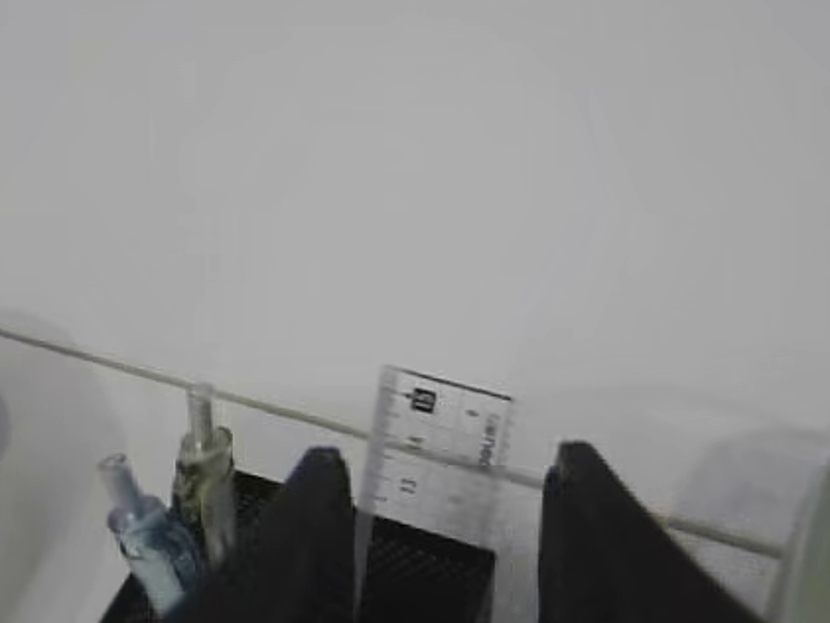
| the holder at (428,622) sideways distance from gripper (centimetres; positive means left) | 0.2 |
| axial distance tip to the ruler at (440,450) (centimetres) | 6.7 |
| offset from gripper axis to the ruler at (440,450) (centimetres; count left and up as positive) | (-0.1, -4.3) |
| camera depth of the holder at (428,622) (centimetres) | 19.8 |
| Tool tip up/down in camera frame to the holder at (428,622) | down |
